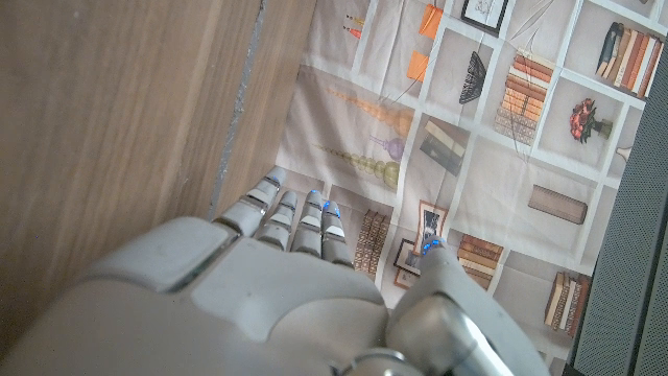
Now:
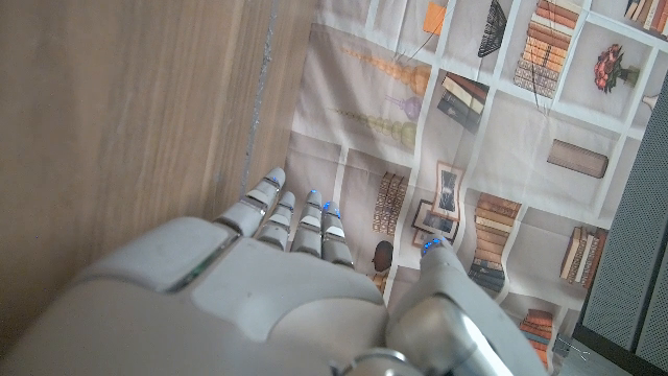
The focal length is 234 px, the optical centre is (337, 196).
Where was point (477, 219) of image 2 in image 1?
[460, 261]
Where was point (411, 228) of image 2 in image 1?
[393, 267]
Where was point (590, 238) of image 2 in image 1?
[572, 284]
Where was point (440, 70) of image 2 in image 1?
[423, 114]
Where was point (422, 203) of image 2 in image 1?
[404, 242]
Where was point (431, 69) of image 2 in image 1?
[414, 113]
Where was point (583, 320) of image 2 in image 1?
[574, 362]
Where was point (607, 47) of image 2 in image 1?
[581, 101]
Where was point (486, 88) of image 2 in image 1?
[467, 133]
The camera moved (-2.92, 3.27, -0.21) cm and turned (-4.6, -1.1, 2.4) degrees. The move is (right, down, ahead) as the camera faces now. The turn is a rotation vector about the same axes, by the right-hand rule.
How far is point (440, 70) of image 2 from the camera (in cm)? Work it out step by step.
In image 1: (423, 114)
Lens distortion: small, but non-square pixels can throw off triangulation
Estimated depth ≈ 49.8 cm
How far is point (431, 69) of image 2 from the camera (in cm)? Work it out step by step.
In image 1: (414, 113)
Lens distortion: small, but non-square pixels can throw off triangulation
Estimated depth ≈ 49.7 cm
